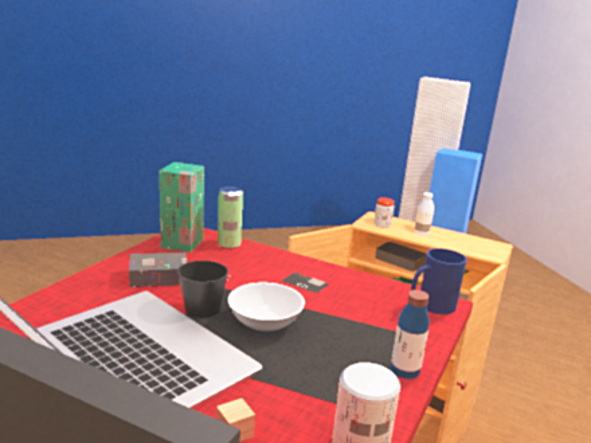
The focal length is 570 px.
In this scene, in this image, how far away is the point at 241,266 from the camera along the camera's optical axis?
48.03 inches

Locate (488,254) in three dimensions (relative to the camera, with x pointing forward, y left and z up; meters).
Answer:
(1.979, -0.668, -0.115)

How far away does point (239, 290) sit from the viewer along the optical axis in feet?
3.386

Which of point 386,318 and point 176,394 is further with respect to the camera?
point 386,318

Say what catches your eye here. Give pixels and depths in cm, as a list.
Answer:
- card (305, 282): 117.0 cm
- box (182, 207): 123.1 cm
- block (238, 418): 72.2 cm
- can (230, 216): 126.9 cm

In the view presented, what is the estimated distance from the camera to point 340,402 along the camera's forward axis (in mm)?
696

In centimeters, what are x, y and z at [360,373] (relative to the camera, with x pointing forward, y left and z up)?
(70.7, -8.1, -19.0)

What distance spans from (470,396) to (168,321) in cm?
144.5

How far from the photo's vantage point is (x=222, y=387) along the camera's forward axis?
81.5 centimetres

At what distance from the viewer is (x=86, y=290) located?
1074 millimetres

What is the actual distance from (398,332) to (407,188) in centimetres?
184.4

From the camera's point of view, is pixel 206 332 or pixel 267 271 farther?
pixel 267 271

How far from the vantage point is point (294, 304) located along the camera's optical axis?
3.372 ft

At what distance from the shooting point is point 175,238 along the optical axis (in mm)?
1260

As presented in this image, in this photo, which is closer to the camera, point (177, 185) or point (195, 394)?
point (195, 394)

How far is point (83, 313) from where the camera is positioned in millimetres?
973

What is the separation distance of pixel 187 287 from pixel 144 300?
102 mm

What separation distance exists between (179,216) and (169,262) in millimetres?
143
